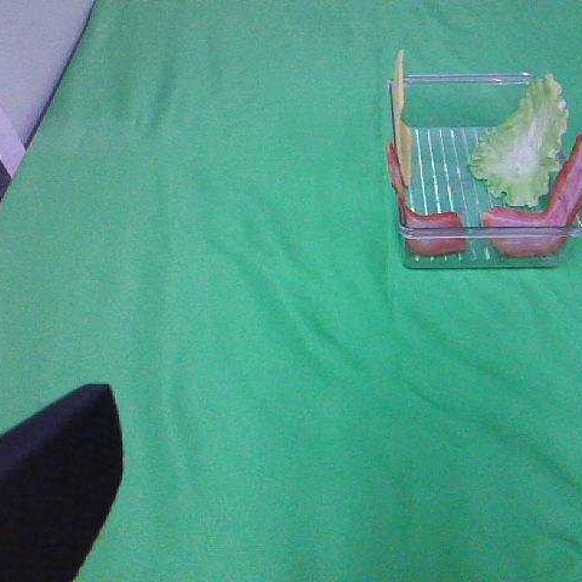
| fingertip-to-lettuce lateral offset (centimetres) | right by 14.2 |
